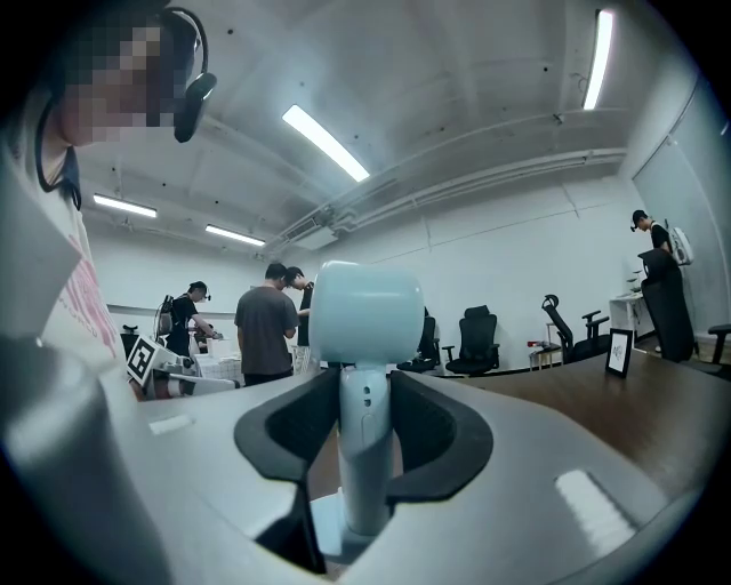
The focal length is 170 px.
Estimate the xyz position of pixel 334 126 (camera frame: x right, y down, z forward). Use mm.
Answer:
(-449, -2274, 1925)

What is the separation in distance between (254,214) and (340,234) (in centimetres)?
198.9

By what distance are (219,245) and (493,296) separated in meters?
5.739

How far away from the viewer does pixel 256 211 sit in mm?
3159

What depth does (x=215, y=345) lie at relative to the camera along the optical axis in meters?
1.557

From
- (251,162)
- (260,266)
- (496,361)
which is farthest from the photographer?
(260,266)

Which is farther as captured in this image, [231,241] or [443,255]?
[231,241]

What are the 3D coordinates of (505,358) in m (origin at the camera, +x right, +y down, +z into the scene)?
(1.948, 1.010, 1.921)

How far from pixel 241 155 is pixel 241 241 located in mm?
2398

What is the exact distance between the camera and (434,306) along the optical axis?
2.591 meters

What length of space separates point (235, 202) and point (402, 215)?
129.63 inches

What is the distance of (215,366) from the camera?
1.226 meters

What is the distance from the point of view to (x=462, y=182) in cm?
199.2

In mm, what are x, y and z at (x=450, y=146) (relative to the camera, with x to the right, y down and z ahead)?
(1404, -2299, 2233)

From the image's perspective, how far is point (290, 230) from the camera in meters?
3.344

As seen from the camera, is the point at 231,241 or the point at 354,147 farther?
the point at 231,241

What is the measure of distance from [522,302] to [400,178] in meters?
2.797

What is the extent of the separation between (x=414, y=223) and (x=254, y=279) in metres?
4.321

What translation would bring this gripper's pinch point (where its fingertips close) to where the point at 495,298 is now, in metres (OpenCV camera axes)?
(1.840, 0.131, 2.007)

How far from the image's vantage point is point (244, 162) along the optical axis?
6.232 ft

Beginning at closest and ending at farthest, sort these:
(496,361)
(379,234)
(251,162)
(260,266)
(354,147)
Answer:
(496,361) → (251,162) → (354,147) → (379,234) → (260,266)

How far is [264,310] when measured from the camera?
1.255 m

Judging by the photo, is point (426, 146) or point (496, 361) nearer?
point (496, 361)

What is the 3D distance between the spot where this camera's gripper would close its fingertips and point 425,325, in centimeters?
259.2

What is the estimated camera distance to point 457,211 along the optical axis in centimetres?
254.9

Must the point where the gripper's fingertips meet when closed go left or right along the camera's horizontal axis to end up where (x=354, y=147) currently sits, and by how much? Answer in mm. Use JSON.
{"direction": "left", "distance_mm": 167}

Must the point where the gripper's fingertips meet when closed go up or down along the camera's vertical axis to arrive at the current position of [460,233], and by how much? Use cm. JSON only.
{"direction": "up", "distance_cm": 88.3}
